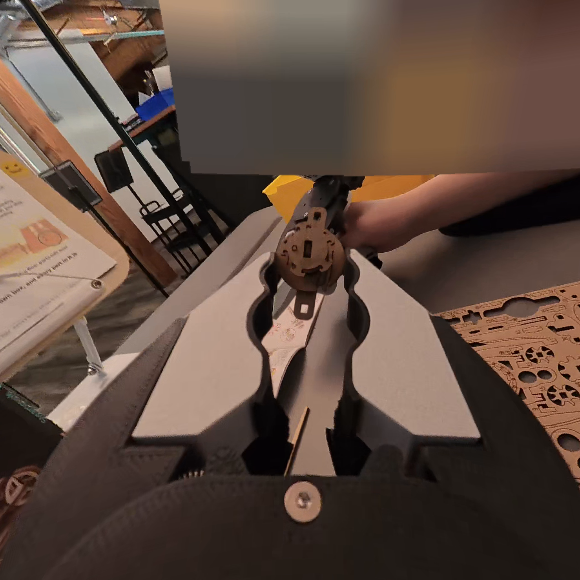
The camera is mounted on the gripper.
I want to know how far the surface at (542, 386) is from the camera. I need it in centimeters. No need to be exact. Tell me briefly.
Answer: Relative to the camera, the surface at (542, 386) sits at a depth of 20 cm.
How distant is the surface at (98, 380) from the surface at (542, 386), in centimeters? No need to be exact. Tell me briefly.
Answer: The distance of the surface at (542, 386) from the surface at (98, 380) is about 55 cm.
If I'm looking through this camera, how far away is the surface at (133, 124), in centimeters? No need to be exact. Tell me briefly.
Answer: The estimated depth of the surface at (133, 124) from the camera is 237 cm.
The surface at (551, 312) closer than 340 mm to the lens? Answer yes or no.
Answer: Yes
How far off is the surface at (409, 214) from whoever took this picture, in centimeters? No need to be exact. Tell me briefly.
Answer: The distance between the lens and the surface at (409, 214) is 33 cm.
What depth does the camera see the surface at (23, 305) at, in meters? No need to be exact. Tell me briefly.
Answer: The estimated depth of the surface at (23, 305) from the camera is 0.36 m.
